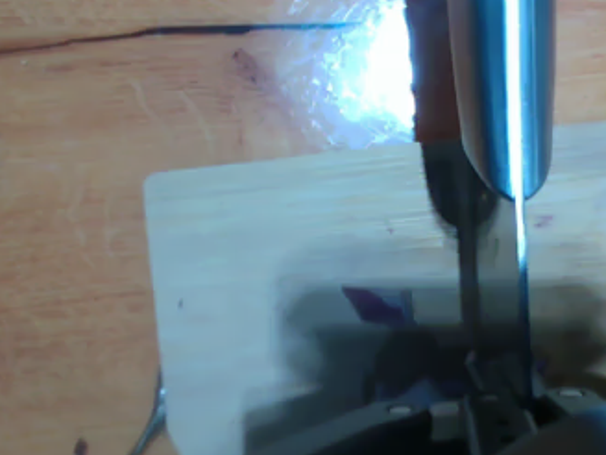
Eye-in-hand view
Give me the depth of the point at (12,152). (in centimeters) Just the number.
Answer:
28.3
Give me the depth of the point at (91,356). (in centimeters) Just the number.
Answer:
28.7
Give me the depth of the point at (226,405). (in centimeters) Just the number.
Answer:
27.2
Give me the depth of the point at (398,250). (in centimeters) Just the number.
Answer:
26.3
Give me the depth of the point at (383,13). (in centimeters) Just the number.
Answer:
27.1
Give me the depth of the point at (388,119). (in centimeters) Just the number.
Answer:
27.4
